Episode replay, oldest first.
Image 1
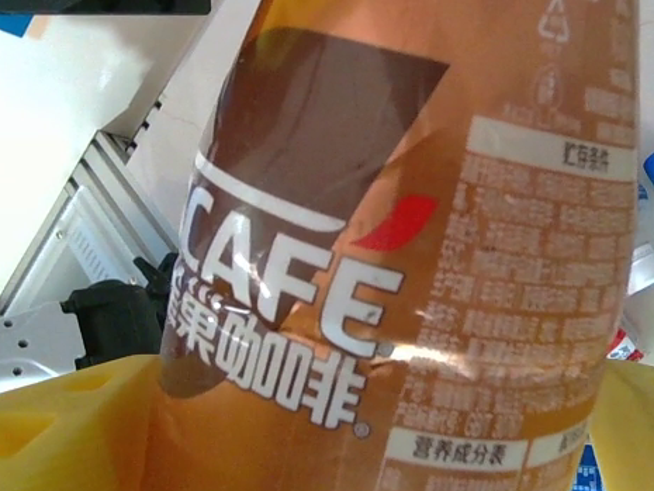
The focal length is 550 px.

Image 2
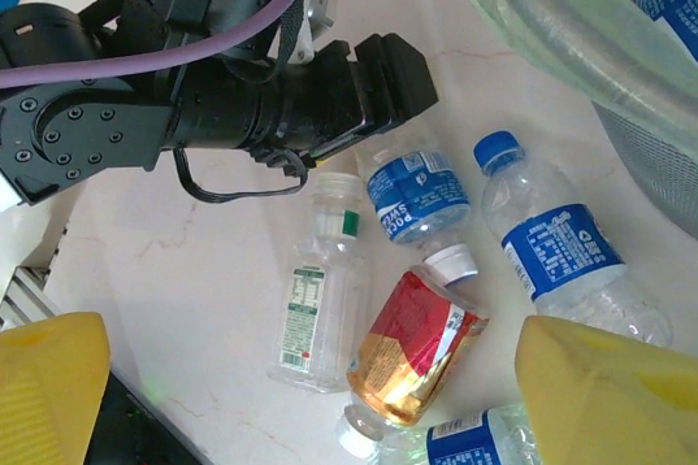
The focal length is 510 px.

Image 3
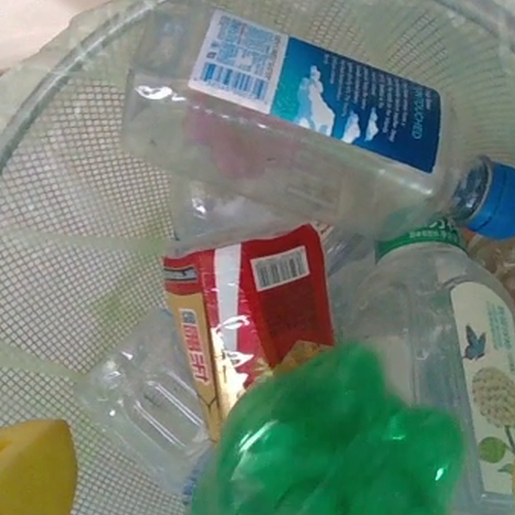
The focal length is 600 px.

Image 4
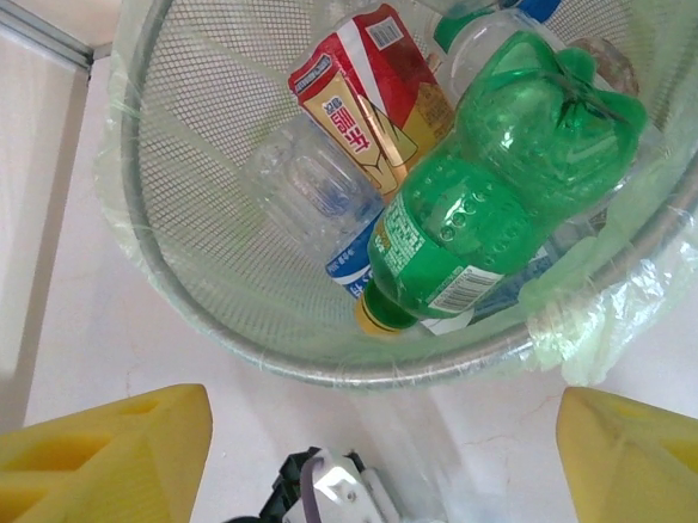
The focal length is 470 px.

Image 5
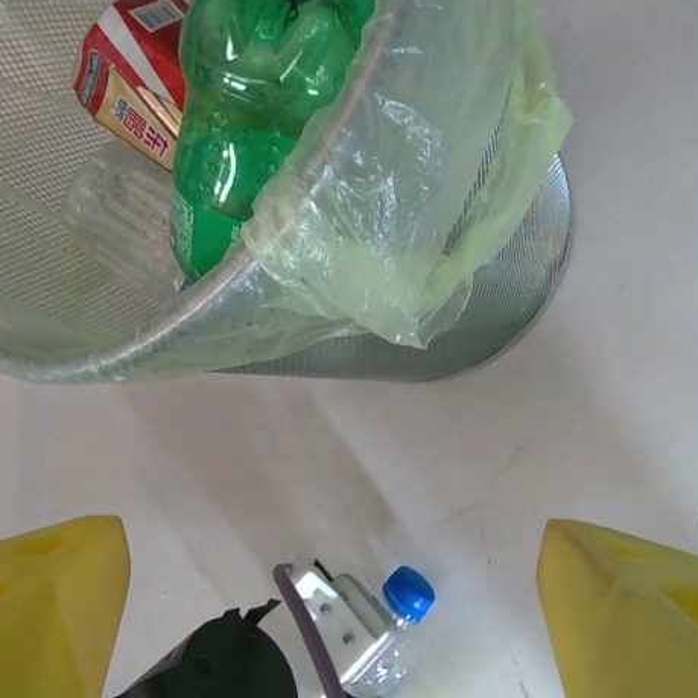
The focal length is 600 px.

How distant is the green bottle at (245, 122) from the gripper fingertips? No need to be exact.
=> 127 millimeters.
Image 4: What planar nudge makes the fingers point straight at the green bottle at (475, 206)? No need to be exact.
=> Right: 32 millimeters, up: 10 millimeters.
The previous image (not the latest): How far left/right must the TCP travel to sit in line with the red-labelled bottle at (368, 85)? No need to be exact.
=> Left: 7 millimeters.
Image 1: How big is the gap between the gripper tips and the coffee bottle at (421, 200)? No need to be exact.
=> 51 millimeters.
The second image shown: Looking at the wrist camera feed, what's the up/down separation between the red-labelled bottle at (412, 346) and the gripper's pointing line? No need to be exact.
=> Down: 179 millimeters.
